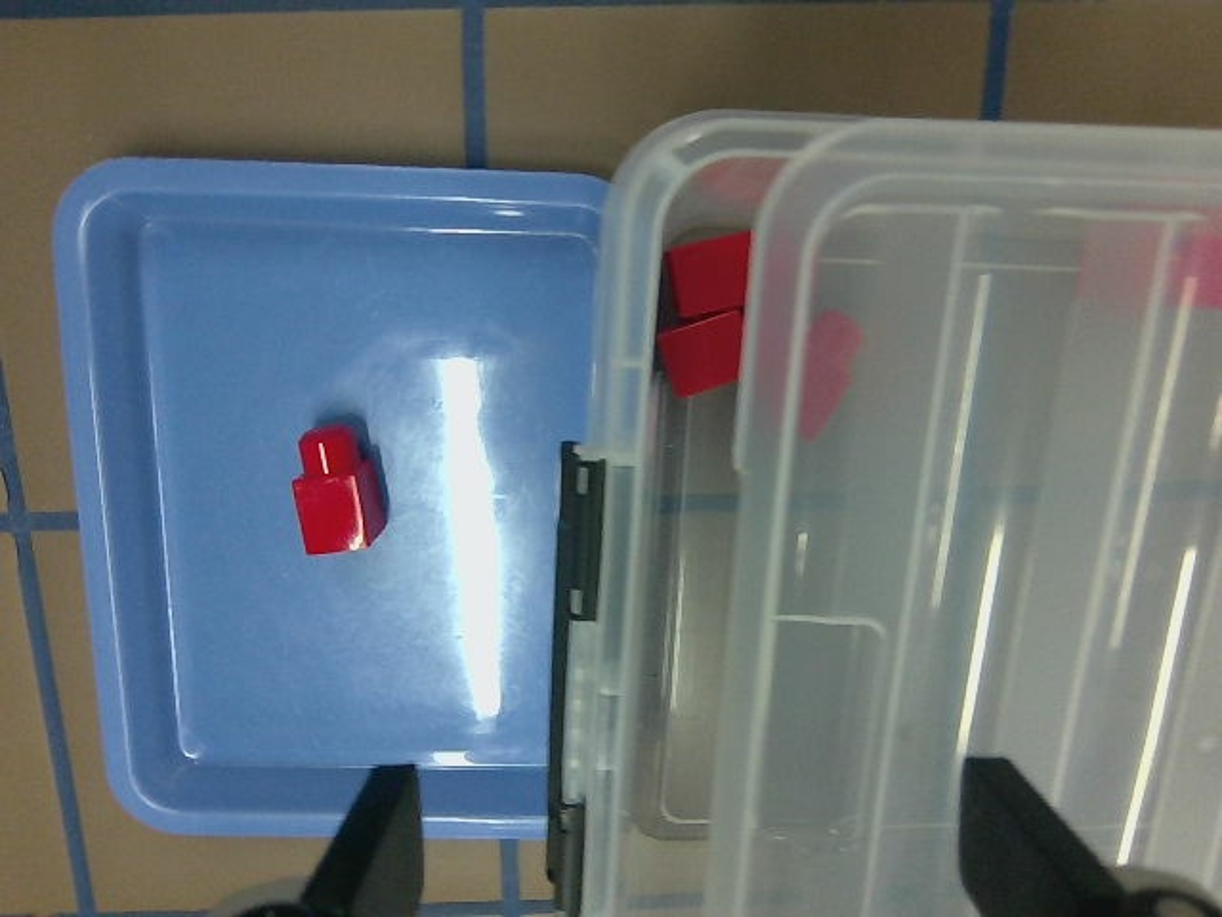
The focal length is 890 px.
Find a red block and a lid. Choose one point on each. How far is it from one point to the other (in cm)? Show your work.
Red block: pixel (340, 514), depth ~ 40.9 cm
Lid: pixel (252, 304), depth ~ 41.5 cm
Difference across the image ~ 10.7 cm
Depth difference = 41.5 - 40.9 = 0.6 cm
Straight-line distance = sqrt(difference across the image**2 + depth difference**2) = sqrt(10.7**2 + 0.6**2) = 10.7 cm
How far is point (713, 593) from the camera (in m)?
0.457
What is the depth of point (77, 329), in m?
0.387
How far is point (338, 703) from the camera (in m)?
0.464
